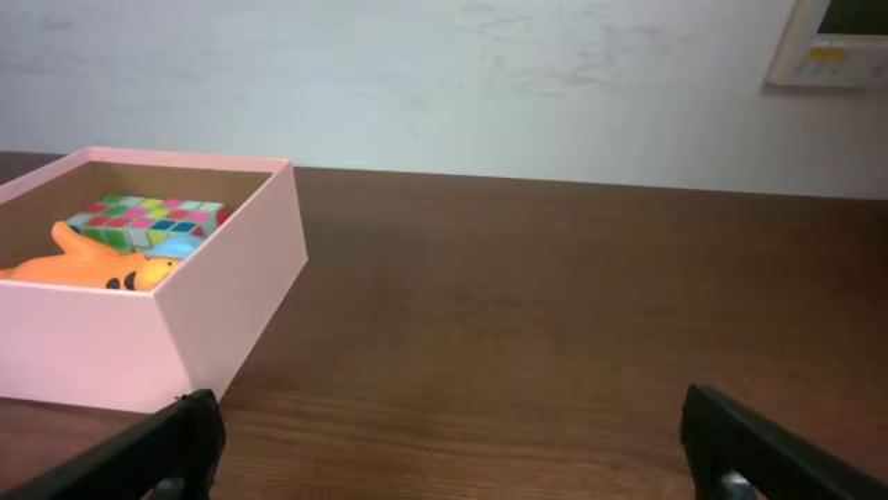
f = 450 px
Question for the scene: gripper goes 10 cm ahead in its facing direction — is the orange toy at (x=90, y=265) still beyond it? Yes
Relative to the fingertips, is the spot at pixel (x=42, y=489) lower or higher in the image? Lower
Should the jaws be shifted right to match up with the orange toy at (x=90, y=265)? No
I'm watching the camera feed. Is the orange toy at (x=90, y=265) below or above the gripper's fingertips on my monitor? Above
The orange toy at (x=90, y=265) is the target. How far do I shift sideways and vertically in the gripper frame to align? 24.5 cm to the left and 6.9 cm down
